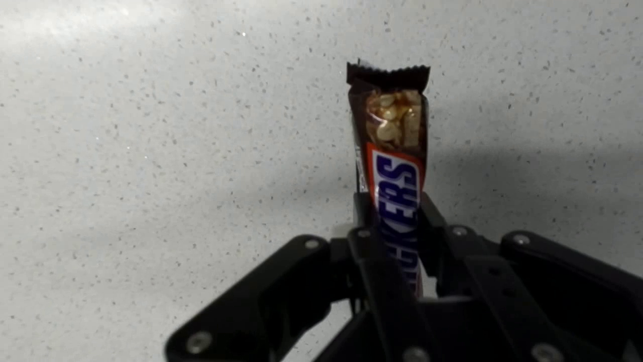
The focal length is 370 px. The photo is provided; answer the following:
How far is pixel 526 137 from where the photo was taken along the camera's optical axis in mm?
236

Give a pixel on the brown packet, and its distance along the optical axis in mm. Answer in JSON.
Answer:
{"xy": [392, 120], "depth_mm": 141}

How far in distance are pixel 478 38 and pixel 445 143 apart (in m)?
0.065

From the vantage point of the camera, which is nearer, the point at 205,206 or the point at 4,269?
the point at 205,206

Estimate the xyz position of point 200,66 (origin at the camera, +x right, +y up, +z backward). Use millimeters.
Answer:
(-80, 72, -237)

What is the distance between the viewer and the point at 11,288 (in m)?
0.292

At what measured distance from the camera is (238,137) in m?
0.248

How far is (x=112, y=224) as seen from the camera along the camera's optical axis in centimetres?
27.1

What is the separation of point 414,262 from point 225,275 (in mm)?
171

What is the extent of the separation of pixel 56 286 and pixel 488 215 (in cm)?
33.1

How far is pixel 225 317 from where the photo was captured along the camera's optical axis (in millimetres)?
89

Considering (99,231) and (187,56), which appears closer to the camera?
(187,56)

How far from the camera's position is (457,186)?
247 millimetres

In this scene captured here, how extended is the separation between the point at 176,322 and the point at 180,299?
0.84 inches

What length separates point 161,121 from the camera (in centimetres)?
24.9

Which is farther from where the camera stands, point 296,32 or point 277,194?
point 277,194

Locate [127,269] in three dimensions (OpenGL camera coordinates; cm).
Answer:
(-15.1, -7.1, -28.1)

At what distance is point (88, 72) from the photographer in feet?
0.797
